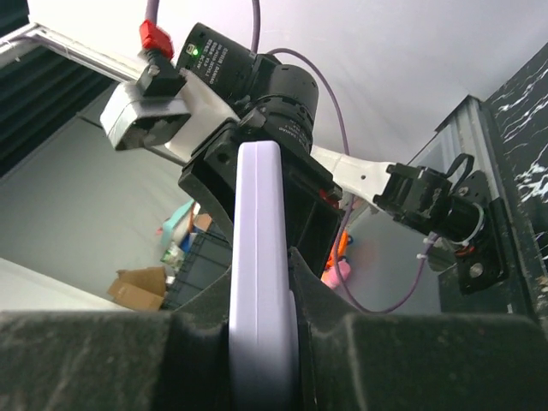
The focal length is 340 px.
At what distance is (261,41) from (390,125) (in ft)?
1.089

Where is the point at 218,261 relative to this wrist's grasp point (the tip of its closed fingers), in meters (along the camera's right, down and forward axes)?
(-0.398, 0.358, 2.261)

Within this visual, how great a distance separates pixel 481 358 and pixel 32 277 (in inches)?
109.28

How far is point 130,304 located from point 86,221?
3.216 feet

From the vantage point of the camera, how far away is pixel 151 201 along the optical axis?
9.567ft

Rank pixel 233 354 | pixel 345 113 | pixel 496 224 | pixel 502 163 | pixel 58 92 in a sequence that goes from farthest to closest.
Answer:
pixel 58 92
pixel 345 113
pixel 502 163
pixel 496 224
pixel 233 354

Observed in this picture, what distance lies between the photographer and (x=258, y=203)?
79mm

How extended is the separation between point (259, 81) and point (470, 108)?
1.782 feet

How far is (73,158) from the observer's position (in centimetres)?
292.2

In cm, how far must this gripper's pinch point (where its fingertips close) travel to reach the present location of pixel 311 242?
7.9

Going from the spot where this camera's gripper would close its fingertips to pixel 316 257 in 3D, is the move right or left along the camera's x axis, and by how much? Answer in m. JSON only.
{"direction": "right", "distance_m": 0.029}

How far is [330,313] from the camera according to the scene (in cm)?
7.6

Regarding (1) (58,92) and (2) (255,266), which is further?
(1) (58,92)

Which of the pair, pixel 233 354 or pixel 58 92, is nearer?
pixel 233 354

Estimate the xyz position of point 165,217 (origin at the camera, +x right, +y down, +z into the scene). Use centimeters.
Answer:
(-92.8, 7.7, 286.1)

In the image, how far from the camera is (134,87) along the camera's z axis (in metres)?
0.183

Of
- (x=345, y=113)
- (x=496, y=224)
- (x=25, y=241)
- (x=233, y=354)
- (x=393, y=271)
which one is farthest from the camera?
(x=25, y=241)

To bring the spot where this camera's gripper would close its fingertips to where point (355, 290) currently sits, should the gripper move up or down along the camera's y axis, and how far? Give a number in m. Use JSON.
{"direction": "down", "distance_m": 0.169}

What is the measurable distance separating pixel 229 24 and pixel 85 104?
3.221 meters

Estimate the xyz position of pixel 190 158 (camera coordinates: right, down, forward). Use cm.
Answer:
(-5.7, -3.4, 22.9)

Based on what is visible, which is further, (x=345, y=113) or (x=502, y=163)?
(x=345, y=113)

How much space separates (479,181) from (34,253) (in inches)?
110.47

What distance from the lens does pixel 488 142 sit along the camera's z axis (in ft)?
1.782

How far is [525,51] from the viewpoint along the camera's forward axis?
548mm

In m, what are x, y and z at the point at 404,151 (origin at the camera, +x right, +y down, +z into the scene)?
(0.307, -0.134, 0.788)

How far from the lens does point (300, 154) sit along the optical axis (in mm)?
219

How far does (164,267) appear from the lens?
96.36 inches
